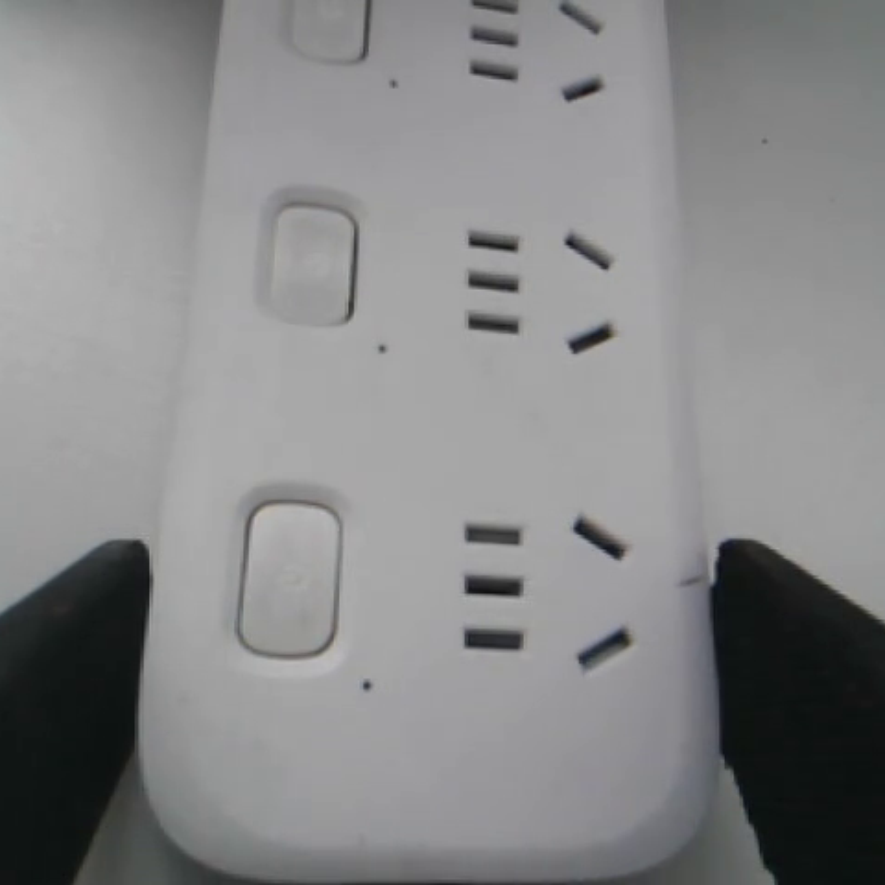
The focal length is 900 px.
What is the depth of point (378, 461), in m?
0.115
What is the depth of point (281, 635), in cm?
10.6
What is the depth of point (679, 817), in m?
0.108
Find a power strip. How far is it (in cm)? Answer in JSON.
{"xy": [426, 668], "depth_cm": 10.8}
